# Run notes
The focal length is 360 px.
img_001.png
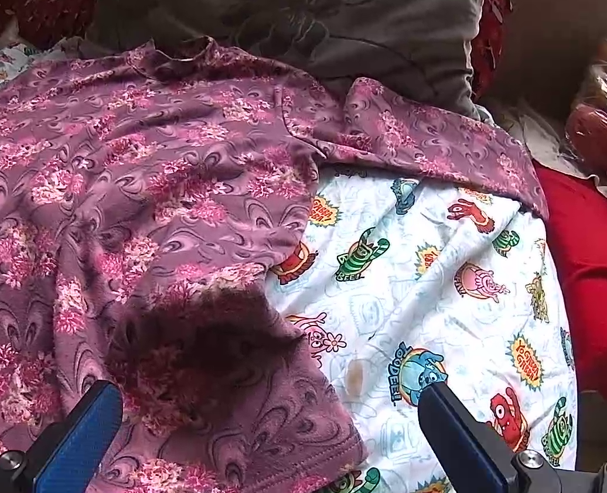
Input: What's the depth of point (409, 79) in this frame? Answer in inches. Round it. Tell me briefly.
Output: About 18in.
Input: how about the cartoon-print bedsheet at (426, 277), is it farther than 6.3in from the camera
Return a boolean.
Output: True
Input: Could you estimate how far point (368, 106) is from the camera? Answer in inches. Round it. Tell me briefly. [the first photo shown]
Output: 16in, roughly.
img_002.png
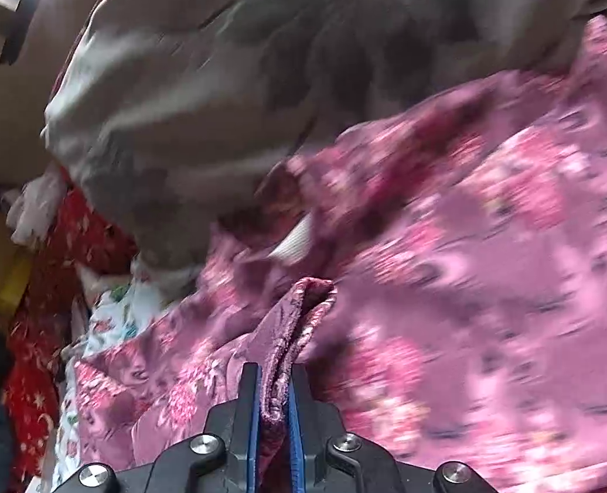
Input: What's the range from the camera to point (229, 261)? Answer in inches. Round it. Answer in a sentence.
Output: It's roughly 10in from the lens.
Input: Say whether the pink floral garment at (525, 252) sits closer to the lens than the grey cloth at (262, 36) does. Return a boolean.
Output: True
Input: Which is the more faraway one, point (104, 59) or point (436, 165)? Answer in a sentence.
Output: Point (104, 59), it's more distant.
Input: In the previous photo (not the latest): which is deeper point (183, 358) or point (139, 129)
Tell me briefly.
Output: Probably point (139, 129).
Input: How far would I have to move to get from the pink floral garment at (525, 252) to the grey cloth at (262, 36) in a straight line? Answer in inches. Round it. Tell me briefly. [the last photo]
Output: Roughly 7in in a straight line.
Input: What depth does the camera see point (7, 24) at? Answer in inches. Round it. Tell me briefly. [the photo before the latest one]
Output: About 21in from the camera.
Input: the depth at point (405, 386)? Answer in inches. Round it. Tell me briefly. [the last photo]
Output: Estimated at 6in.
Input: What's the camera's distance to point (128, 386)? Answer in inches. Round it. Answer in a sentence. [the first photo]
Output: It's about 8in away.
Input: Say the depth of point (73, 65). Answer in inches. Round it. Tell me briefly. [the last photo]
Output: Roughly 10in from the viewpoint.
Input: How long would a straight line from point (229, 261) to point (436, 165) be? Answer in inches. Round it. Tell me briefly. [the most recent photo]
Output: Roughly 6in in a straight line.
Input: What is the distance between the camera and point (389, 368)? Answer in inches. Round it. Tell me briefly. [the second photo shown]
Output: Approximately 6in.
